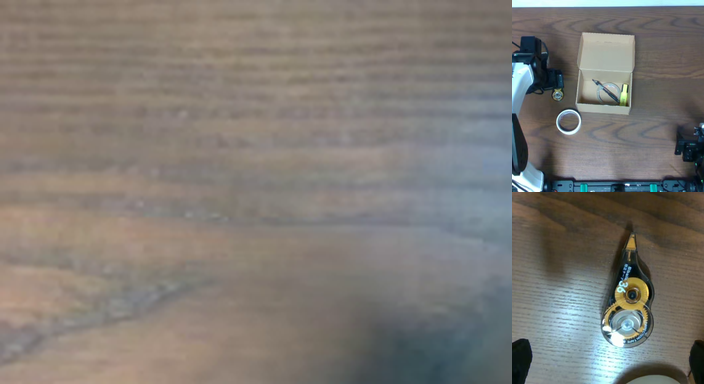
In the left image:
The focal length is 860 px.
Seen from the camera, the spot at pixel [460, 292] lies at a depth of 7.2 inches.
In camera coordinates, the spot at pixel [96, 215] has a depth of 8.3 inches.
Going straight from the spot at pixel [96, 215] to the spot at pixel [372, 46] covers 3.0 inches.
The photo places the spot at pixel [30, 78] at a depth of 9.1 inches.
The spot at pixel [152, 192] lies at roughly 8.2 inches from the camera.
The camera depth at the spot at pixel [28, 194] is 8.5 inches.
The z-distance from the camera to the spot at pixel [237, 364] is 7.4 inches.
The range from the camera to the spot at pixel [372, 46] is 8.4 inches.
